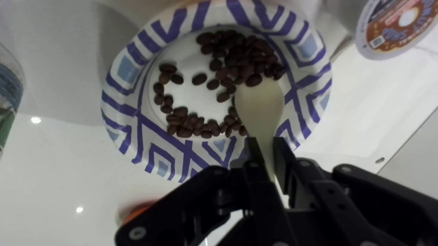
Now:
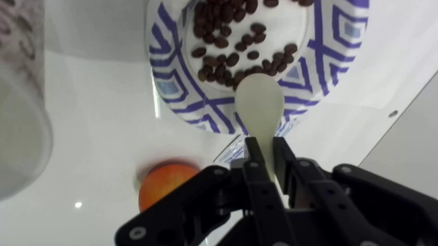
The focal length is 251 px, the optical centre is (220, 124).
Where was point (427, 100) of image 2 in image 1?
[414, 150]
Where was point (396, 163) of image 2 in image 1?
hidden
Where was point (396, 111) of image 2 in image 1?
[383, 158]
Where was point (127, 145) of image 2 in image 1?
[107, 188]
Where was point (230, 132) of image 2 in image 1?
hidden
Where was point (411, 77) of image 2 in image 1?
[395, 129]
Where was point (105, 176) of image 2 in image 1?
[86, 214]
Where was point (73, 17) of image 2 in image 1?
[49, 85]
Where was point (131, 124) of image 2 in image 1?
[110, 170]
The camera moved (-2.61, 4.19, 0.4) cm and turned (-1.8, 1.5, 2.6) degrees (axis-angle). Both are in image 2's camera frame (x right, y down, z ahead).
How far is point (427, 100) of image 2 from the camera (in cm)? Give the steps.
Same point in image 1: (414, 150)
Lens distortion: small
With the camera's turn undone = (414, 150) rotated by (1.8, -1.5, -2.6) degrees = (404, 133)
Shift in y = 133 - 100 = 33 px
Pixels from centre = 133 - 124 = 9 px
Depth = (focal length * move down - pixels from centre * move ahead) / shift = (251 * 4.19 - 9 * 0.4) / 33 = (1051.69 - 3.6) / 33 = 1048.09 / 33 = 31.8 cm
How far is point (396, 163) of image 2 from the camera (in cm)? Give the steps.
Same point in image 1: hidden, so can't triangulate
Estimated depth ~ 39.5 cm
